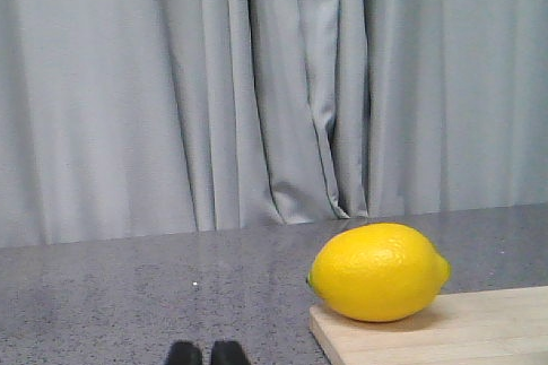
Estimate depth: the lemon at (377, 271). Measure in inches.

approx. 14.0 inches

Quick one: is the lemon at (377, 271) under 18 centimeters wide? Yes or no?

yes

